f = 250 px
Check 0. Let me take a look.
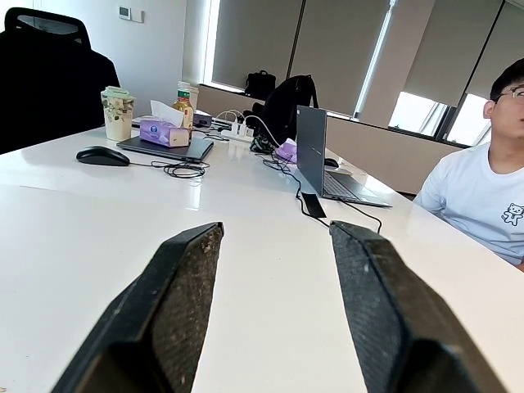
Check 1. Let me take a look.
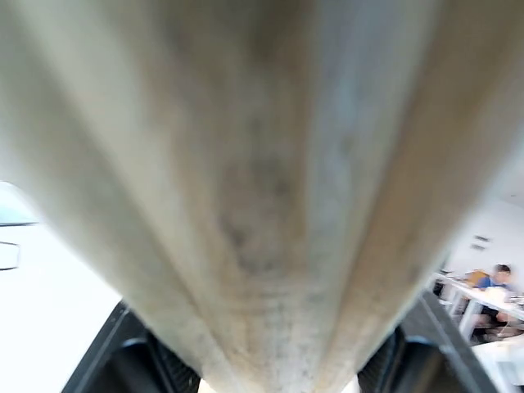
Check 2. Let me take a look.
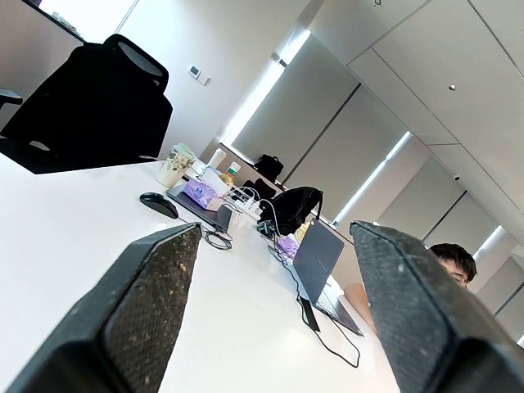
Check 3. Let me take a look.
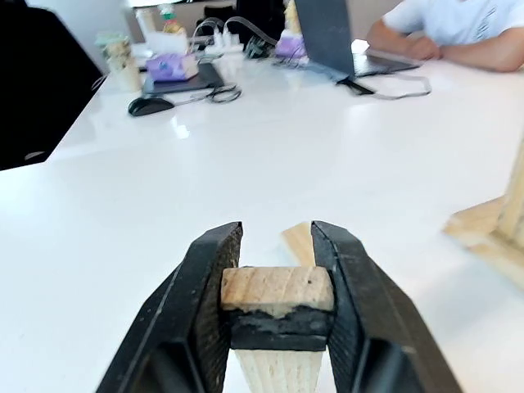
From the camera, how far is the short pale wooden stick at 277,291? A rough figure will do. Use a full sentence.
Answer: The distance from the camera to the short pale wooden stick at 277,291 is 3 inches.
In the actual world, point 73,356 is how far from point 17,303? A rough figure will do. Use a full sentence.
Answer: The distance from point 73,356 to point 17,303 is 4 inches.
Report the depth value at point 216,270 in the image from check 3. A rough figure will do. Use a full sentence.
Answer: Seen from the camera, point 216,270 in the image from check 3 lies at a depth of 3 inches.
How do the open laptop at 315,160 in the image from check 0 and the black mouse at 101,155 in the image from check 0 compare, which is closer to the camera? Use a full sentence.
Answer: Between the open laptop at 315,160 in the image from check 0 and the black mouse at 101,155 in the image from check 0, the one more in the foreground is the black mouse.
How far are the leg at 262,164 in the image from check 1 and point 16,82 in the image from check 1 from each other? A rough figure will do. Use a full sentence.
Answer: Going straight from the leg at 262,164 in the image from check 1 to point 16,82 in the image from check 1 covers 3 inches.
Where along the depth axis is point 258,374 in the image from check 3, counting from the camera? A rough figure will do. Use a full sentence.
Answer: From where the picture was taken, point 258,374 in the image from check 3 is about 3 inches away.
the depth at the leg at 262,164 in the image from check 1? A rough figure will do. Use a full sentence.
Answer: By my estimate, the leg at 262,164 in the image from check 1 is 2 inches from the camera.
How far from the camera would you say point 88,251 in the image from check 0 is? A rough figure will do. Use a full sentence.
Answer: The z-distance from the camera to point 88,251 in the image from check 0 is 12 inches.
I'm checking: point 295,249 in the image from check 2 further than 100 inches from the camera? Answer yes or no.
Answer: No.
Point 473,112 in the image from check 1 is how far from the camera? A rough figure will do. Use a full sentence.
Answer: The camera is separated from point 473,112 in the image from check 1 by 2 inches.
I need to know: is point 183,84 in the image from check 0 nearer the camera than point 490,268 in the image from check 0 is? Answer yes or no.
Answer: No.
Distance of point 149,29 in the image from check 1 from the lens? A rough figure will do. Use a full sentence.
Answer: Point 149,29 in the image from check 1 is at a depth of 2 inches.
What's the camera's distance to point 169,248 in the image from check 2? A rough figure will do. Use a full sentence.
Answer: The depth of point 169,248 in the image from check 2 is 3 inches.
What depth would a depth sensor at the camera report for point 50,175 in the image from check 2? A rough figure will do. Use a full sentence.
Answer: The estimated depth of point 50,175 in the image from check 2 from the camera is 18 inches.
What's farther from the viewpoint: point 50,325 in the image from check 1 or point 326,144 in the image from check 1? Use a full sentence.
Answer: As for point 50,325 in the image from check 1 and point 326,144 in the image from check 1, the farther away is point 50,325 in the image from check 1.
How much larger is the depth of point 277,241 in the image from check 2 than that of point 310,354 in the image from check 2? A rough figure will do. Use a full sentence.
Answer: The range offset of point 277,241 in the image from check 2 beyond point 310,354 in the image from check 2 is 26 inches.
